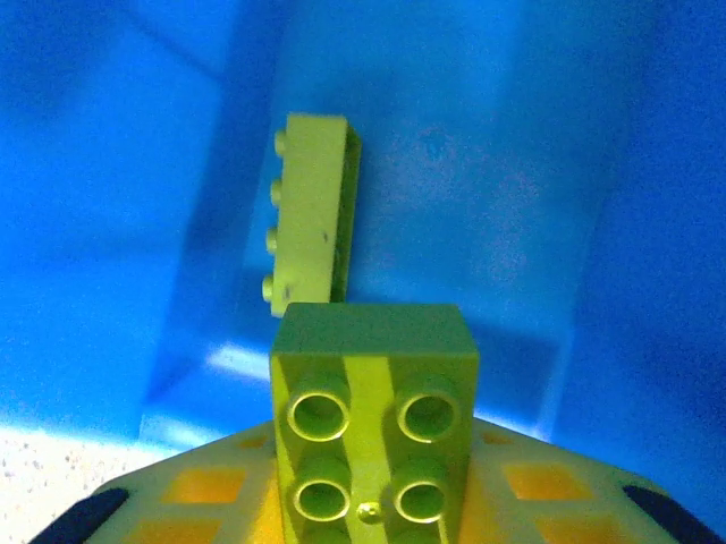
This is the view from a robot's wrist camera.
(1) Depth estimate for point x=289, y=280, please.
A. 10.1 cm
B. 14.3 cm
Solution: B. 14.3 cm
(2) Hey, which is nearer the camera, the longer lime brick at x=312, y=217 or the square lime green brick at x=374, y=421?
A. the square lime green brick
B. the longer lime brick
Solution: A. the square lime green brick
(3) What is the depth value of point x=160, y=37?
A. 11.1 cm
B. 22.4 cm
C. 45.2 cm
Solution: A. 11.1 cm
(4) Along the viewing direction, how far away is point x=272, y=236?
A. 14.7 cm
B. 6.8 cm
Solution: A. 14.7 cm
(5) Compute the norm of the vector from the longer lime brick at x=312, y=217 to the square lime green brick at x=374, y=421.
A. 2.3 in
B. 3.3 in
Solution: B. 3.3 in
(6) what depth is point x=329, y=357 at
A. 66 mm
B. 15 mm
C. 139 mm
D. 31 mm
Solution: A. 66 mm
